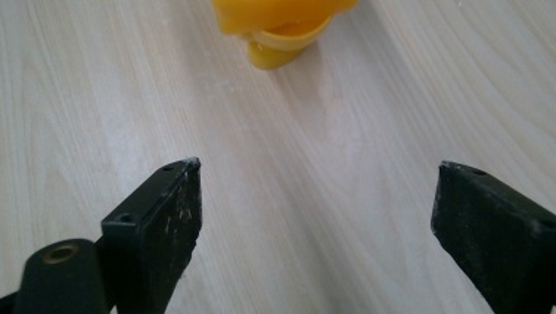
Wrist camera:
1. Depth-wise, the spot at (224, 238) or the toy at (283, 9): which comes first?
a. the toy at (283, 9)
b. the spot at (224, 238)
a
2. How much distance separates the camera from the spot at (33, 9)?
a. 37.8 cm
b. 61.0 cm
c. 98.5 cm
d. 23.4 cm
d
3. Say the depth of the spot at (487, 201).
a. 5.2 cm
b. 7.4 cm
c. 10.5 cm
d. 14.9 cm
b
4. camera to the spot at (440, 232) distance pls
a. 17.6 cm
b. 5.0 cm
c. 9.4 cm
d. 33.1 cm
c
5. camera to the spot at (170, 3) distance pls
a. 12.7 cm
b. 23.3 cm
b
